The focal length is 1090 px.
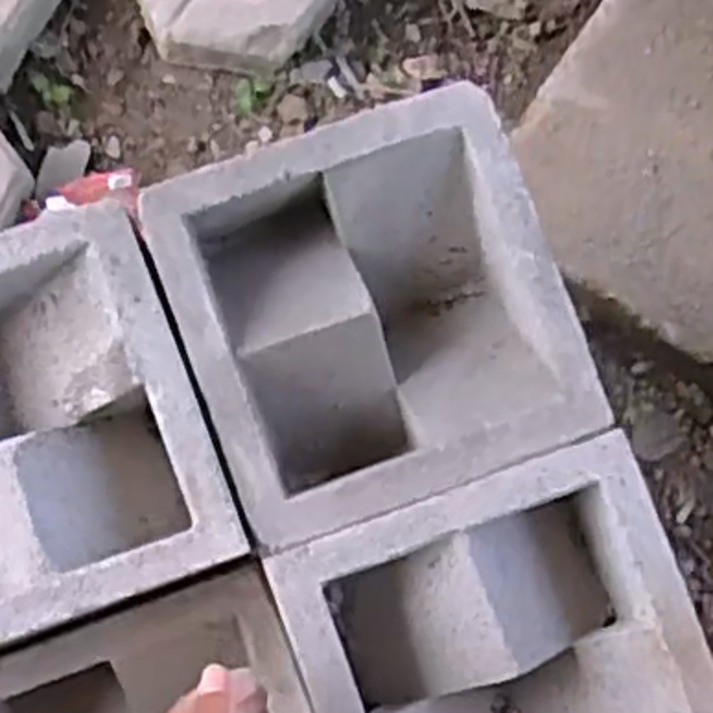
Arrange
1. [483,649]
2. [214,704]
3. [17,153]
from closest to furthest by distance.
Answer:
[214,704], [483,649], [17,153]

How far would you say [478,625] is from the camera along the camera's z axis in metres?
0.56

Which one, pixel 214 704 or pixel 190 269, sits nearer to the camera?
pixel 214 704

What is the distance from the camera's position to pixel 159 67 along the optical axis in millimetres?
1098

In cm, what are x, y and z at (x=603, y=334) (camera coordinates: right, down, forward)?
(23.7, -2.1, 106.0)

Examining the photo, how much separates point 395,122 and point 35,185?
0.59 m

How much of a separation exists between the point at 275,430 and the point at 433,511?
10.0 cm

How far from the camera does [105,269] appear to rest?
55.7 centimetres

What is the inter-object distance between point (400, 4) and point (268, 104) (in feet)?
0.58

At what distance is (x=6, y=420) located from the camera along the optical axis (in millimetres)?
602

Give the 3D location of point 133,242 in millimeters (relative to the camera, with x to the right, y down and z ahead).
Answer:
(-115, -59, 560)

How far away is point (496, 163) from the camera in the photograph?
0.59 metres

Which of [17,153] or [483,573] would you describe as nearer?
[483,573]

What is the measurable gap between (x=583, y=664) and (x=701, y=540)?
0.52m

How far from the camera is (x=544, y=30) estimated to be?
3.741ft

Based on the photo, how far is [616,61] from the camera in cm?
101.8

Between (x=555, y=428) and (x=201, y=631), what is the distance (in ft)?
0.78

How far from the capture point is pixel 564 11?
1144mm

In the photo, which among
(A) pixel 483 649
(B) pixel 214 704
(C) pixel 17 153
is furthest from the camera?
(C) pixel 17 153

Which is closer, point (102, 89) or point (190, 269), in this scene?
point (190, 269)

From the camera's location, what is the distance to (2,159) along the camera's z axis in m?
1.03

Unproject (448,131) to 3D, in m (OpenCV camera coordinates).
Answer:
(0.049, -0.120, 0.589)

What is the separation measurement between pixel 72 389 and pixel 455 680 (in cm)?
25.6
